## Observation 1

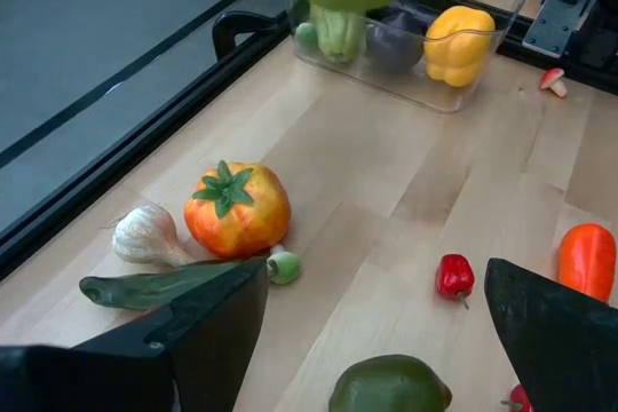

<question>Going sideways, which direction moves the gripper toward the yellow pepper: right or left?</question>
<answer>right</answer>
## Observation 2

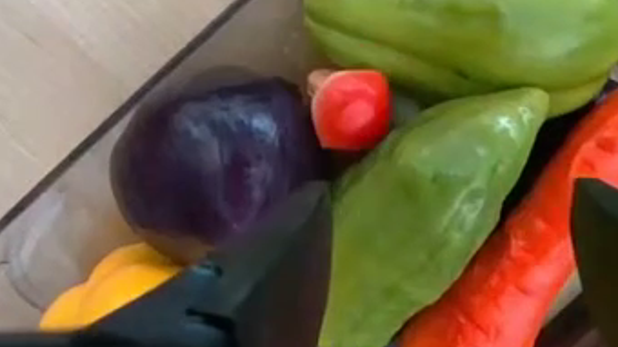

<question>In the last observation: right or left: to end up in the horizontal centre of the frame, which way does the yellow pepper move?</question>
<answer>right</answer>
